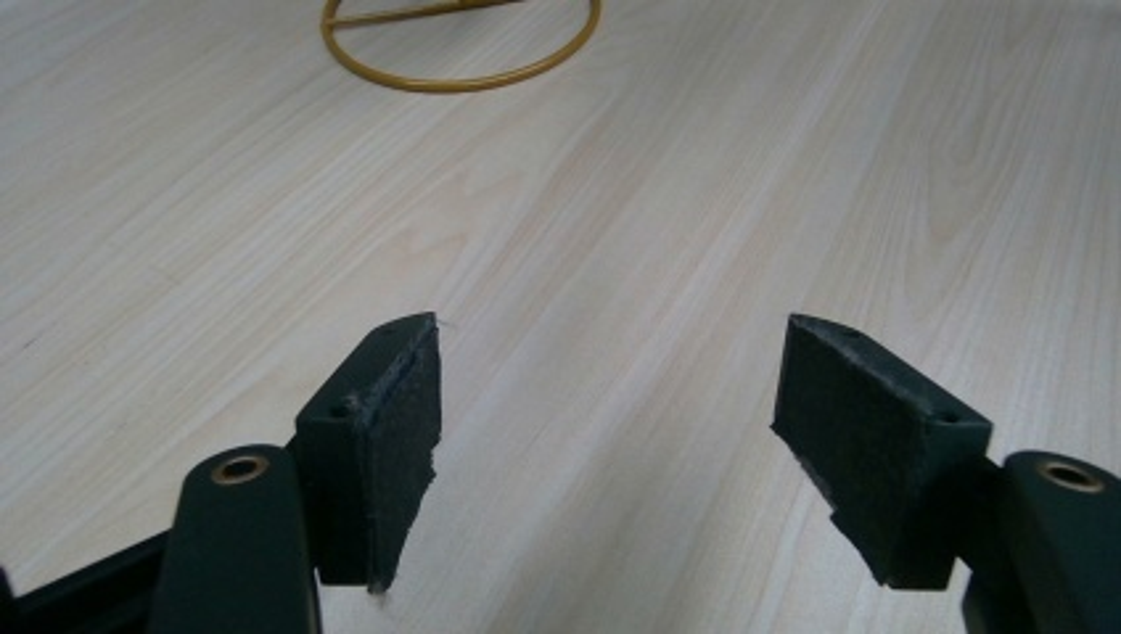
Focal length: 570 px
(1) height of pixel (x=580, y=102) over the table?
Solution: 0.0 in
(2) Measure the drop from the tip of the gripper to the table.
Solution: 3.2 in
